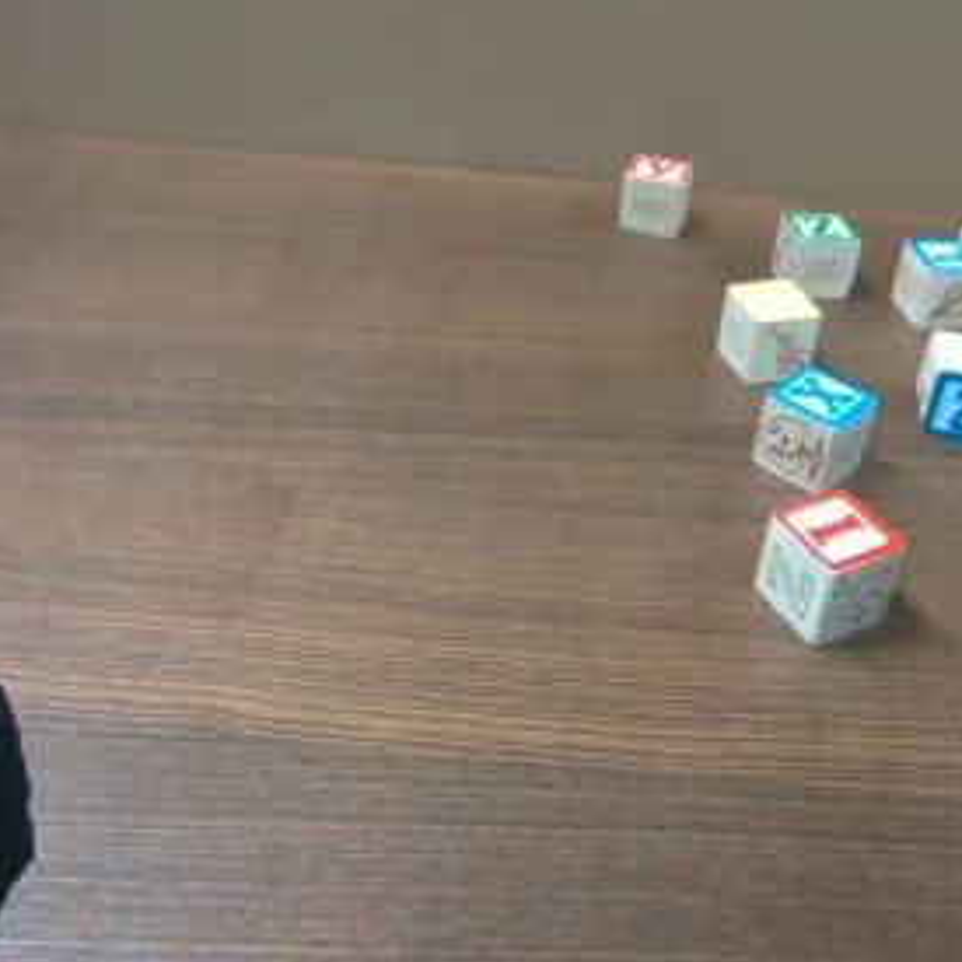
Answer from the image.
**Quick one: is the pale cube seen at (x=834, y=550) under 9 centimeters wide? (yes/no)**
Yes.

